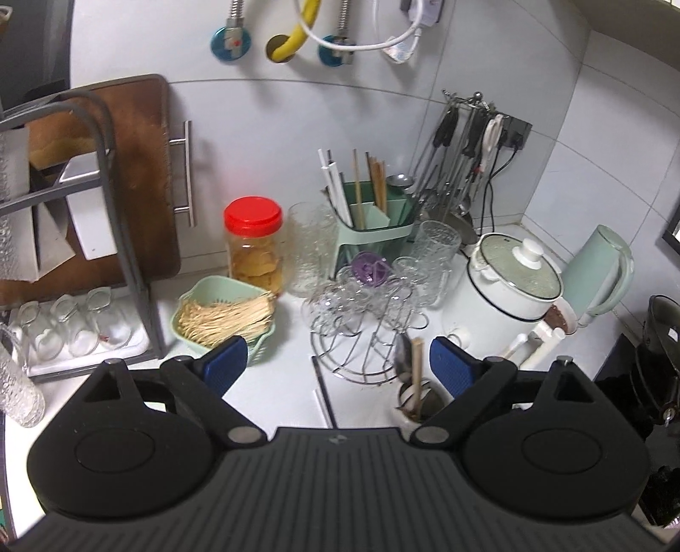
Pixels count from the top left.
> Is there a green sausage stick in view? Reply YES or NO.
NO
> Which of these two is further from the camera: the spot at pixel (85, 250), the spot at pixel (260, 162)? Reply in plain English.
From the camera's viewpoint, the farther of the spot at pixel (85, 250) and the spot at pixel (260, 162) is the spot at pixel (260, 162).
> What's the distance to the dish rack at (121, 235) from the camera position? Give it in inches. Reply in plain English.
From the lens, the dish rack at (121, 235) is about 11.0 inches away.
